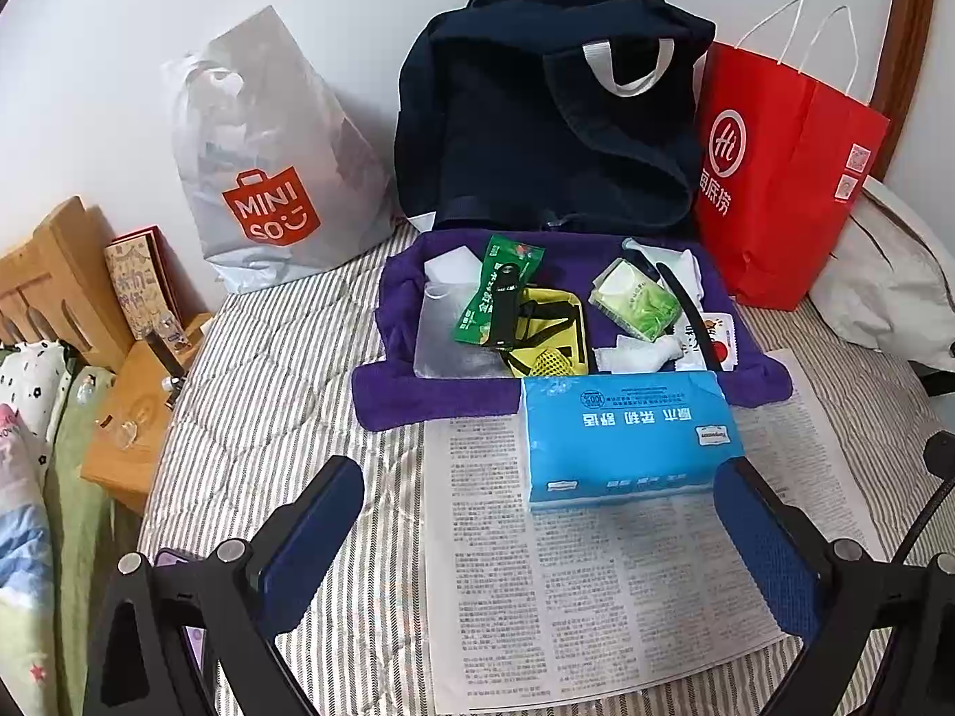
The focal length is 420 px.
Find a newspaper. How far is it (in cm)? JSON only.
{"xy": [570, 605], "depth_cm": 24.0}
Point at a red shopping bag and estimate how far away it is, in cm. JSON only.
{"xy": [791, 148], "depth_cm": 32.3}
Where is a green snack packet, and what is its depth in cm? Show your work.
Position in the image: (627, 297)
Opposite edges: (601, 273), (667, 327)
Apparent size = sqrt((667 - 601)**2 + (327 - 273)**2) = 85 px
True size ~ 8.1 cm
Depth = focal length * true size / apparent size = 420 * 8.1 / 85 = 40.0 cm
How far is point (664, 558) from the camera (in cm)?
26.5
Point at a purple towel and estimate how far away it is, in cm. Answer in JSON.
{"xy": [391, 396], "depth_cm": 31.6}
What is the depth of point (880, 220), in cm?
39.7
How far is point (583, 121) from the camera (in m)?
0.41
